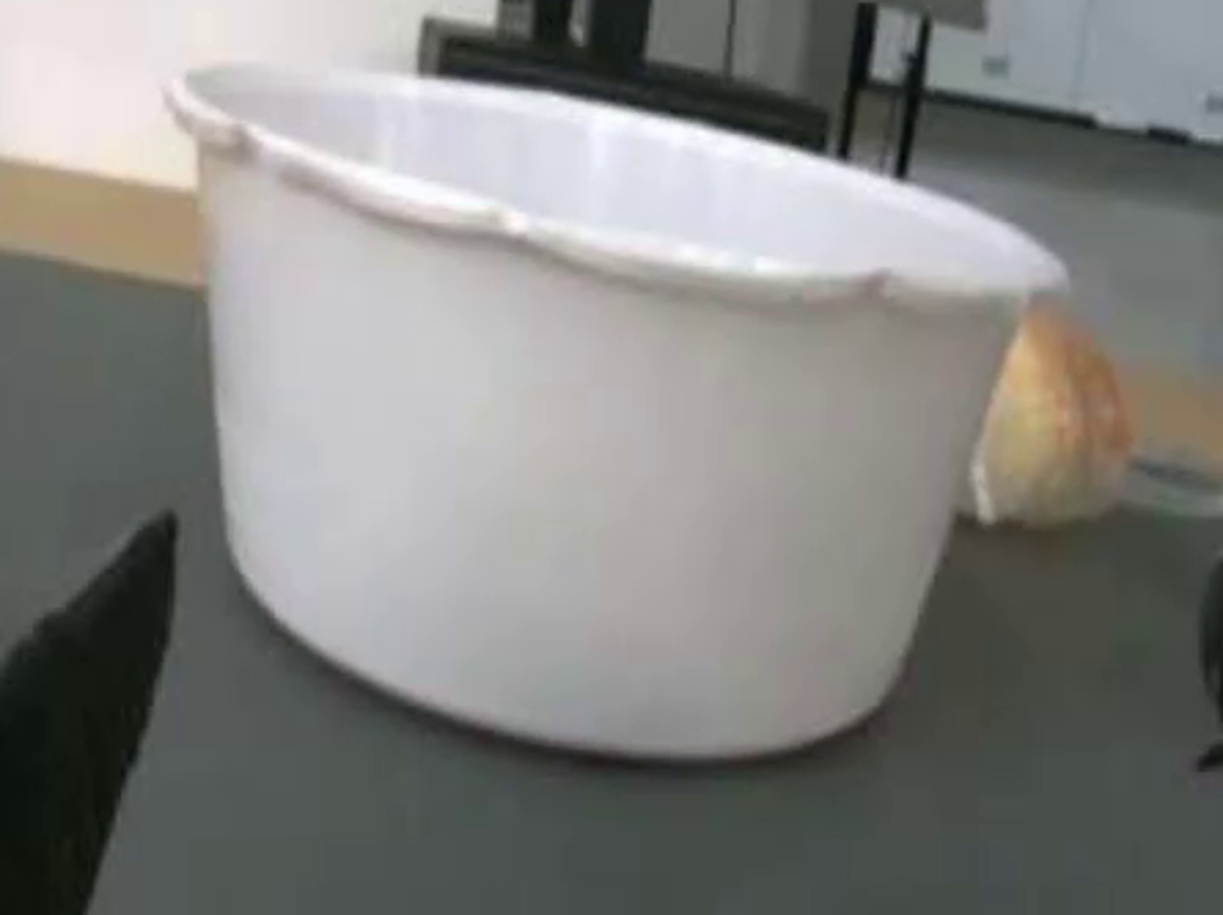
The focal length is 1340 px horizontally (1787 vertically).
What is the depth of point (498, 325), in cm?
25.1
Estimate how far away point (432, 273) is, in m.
0.251
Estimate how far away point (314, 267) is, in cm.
26.5
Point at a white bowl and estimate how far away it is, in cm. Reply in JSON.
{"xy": [606, 394], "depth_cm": 25.4}
